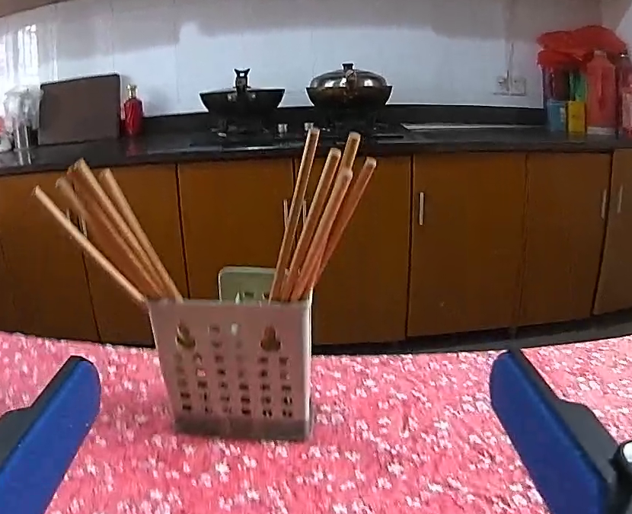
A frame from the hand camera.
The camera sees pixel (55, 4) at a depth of 1714 mm.
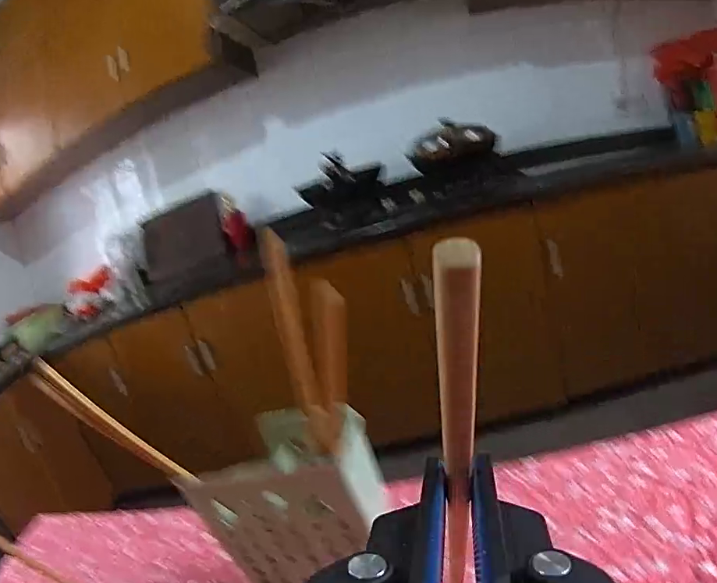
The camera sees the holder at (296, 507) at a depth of 280 mm.
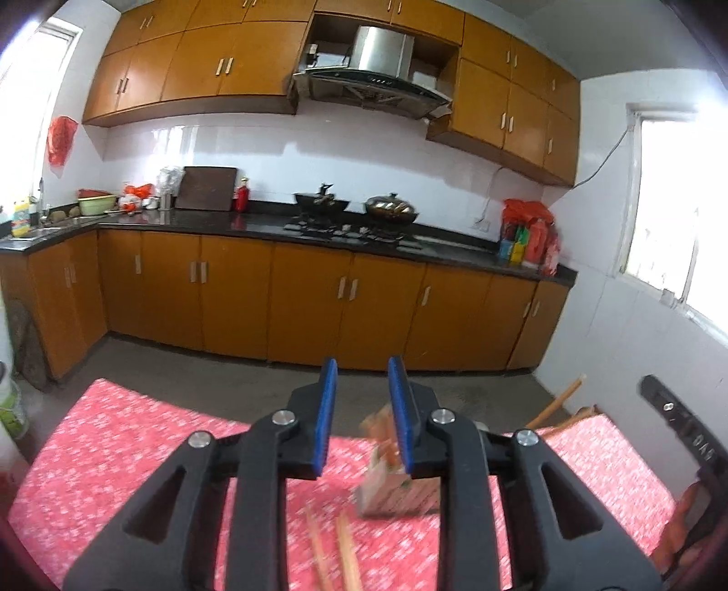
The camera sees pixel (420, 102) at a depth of 1271 mm.
